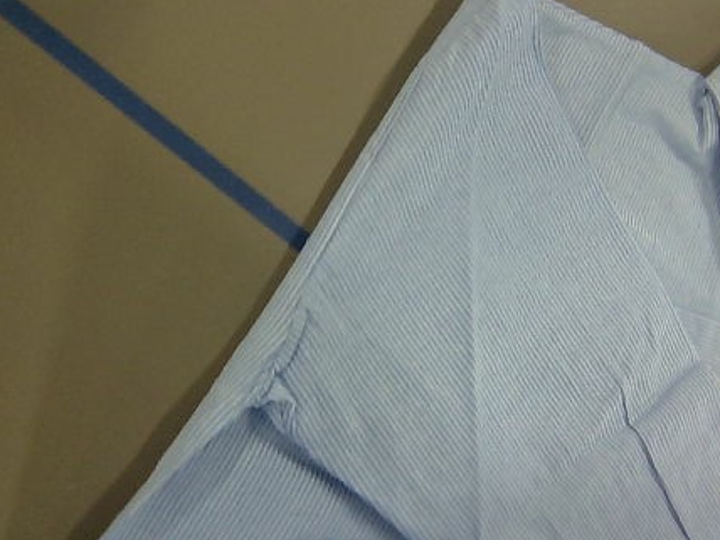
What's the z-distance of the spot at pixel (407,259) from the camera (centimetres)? 37.1 centimetres.
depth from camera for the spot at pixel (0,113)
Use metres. 0.301 metres.
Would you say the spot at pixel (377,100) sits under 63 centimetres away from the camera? Yes.
